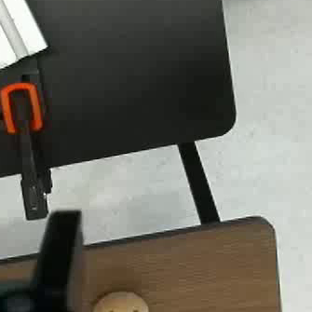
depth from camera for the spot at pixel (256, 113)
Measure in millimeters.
1421 mm
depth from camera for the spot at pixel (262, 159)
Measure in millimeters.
1447 mm
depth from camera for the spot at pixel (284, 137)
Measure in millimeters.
1440 mm
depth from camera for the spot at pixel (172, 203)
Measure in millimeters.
1457 mm
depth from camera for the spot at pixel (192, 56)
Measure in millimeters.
542 mm
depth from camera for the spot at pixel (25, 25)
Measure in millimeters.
485 mm
